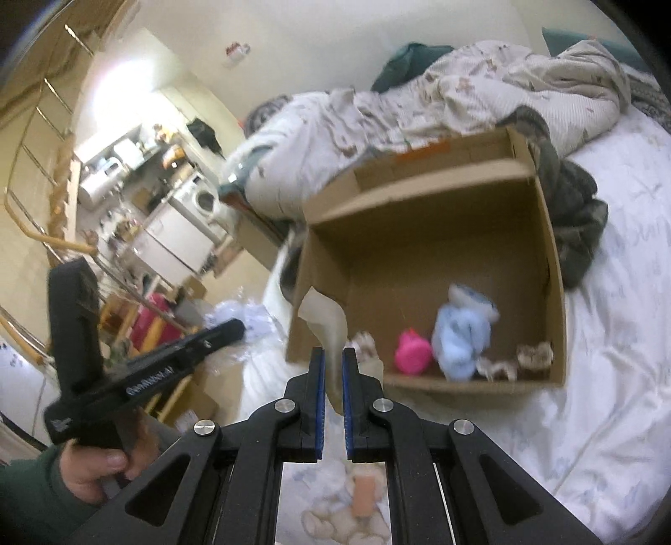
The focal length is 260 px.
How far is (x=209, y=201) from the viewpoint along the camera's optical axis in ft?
8.925

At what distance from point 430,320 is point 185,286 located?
2202 millimetres

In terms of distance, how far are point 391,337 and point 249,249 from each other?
960 mm

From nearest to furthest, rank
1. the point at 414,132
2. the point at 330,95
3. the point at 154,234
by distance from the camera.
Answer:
1. the point at 414,132
2. the point at 330,95
3. the point at 154,234

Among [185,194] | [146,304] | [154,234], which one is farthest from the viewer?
[185,194]

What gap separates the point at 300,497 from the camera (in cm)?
24.7

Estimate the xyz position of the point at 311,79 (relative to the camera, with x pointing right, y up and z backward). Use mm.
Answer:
(-144, 1375, -1258)

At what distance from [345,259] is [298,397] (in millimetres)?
320

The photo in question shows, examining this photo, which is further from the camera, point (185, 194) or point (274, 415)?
point (185, 194)

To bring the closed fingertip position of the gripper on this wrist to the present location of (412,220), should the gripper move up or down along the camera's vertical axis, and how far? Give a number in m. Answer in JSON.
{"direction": "up", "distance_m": 0.119}

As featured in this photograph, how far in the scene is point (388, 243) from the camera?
0.352 meters

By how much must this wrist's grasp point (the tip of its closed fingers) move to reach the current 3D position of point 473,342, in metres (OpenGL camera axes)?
(0.130, -0.012, -0.085)

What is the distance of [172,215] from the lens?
2.325m

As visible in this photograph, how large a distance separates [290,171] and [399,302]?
421 millimetres

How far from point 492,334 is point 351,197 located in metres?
0.315

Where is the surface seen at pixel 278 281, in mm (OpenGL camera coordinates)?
(-124, 20, -571)

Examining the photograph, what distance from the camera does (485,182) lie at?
0.197 meters

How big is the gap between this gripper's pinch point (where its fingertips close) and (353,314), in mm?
247

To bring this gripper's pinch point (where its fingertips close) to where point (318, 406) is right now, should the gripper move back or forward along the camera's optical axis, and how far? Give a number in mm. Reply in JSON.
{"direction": "back", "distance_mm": 46}

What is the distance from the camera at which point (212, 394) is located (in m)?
1.238

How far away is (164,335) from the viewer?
1419 millimetres

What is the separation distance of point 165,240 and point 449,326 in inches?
108.74

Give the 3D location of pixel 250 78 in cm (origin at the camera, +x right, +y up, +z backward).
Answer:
(-57.4, 146.0, -125.8)

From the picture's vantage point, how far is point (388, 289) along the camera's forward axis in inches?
13.83

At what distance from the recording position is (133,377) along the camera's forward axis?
100mm

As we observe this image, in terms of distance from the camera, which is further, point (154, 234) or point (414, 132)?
point (154, 234)
